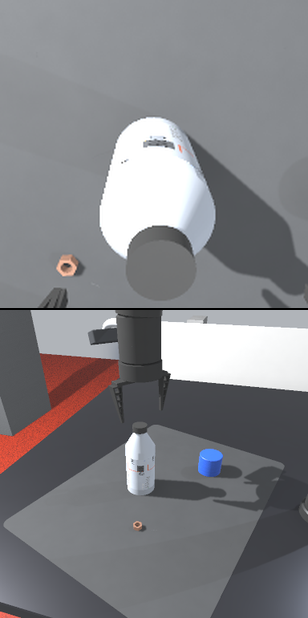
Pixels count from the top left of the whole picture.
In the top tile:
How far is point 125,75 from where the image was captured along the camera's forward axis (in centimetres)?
29.2

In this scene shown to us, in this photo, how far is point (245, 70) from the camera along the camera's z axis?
293 millimetres

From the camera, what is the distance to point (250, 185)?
12.70 inches

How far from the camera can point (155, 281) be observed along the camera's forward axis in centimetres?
16.2

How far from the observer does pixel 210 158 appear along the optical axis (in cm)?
31.4
